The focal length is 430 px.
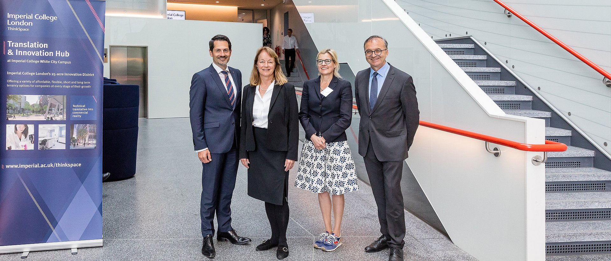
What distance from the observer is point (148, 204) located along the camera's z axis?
4793 mm

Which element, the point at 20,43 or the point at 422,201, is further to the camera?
the point at 422,201

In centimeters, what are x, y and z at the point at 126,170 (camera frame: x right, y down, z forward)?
(-246, 55, 597)

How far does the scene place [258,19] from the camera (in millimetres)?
22844

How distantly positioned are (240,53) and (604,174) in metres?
12.6

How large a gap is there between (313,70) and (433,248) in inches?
228

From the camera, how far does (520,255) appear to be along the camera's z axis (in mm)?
2826

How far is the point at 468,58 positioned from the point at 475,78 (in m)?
0.45

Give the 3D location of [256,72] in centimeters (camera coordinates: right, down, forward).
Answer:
(-38, -44, 329)

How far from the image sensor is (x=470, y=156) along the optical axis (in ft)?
11.0

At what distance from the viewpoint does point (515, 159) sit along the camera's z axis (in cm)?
286

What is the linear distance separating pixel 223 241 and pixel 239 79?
1363 mm

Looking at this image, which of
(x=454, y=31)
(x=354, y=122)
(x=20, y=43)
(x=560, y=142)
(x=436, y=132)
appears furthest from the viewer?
(x=454, y=31)

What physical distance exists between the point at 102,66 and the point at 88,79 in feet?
0.48

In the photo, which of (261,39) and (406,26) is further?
(261,39)

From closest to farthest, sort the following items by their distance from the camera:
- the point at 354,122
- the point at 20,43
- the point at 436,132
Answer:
the point at 20,43
the point at 436,132
the point at 354,122

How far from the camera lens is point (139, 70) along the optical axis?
14.2 m

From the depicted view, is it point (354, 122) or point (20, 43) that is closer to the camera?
point (20, 43)

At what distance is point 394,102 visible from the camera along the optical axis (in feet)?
10.5

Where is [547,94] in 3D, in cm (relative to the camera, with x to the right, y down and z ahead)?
(288, -43, 516)

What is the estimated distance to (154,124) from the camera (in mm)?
12867

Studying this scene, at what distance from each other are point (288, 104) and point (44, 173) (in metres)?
1.97

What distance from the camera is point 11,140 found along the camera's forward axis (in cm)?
328
